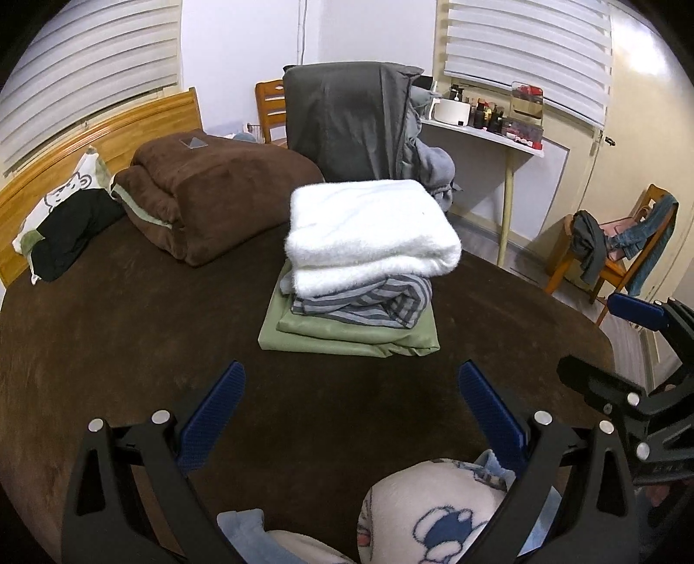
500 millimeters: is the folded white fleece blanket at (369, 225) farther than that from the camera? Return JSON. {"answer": false}
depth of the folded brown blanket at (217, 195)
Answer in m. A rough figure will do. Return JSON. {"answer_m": 0.55}
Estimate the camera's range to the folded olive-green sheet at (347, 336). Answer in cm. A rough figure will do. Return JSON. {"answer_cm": 41}
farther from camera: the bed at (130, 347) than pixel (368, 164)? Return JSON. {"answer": false}
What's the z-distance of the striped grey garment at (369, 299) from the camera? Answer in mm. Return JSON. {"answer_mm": 385}
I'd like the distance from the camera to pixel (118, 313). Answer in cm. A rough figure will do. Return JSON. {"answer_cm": 47}
